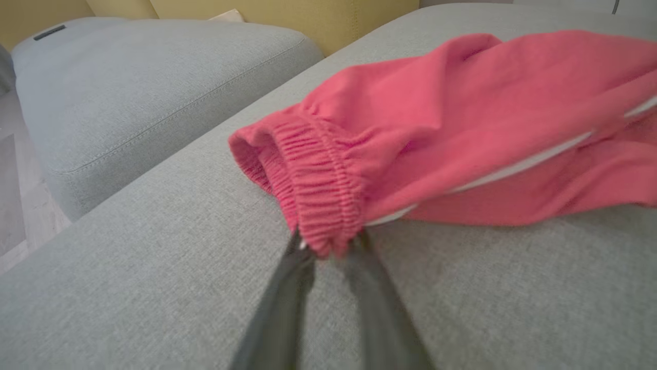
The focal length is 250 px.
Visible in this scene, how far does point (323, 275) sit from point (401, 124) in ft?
0.263

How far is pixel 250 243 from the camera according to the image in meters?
0.138

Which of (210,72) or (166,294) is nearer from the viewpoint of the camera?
(166,294)

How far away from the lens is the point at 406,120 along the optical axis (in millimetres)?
121

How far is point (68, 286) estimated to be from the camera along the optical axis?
0.143m

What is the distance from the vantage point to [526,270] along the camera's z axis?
10.8cm

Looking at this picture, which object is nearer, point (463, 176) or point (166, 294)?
point (463, 176)

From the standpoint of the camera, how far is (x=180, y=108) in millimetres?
395

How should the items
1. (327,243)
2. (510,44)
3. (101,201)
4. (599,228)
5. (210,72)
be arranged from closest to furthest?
1. (327,243)
2. (599,228)
3. (510,44)
4. (101,201)
5. (210,72)

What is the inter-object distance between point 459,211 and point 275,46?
516 mm

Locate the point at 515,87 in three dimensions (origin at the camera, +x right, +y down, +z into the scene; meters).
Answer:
(0.105, -0.061, 0.136)

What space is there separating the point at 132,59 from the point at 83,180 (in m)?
0.311

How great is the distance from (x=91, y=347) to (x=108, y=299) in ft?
0.081

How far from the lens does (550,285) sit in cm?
10.3

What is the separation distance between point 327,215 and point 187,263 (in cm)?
9.4

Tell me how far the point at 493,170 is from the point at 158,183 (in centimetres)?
22.8

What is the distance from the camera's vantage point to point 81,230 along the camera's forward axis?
0.179 meters

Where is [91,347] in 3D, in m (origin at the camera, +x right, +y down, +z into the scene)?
(-0.115, 0.073, 0.114)

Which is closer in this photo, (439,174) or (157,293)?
(439,174)

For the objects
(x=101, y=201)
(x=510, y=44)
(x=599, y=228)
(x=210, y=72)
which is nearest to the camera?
(x=599, y=228)

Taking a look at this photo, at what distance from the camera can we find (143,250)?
15.0cm

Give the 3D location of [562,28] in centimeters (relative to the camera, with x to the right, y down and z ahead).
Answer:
(28.3, -20.3, 28.4)

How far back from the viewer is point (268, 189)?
157 mm
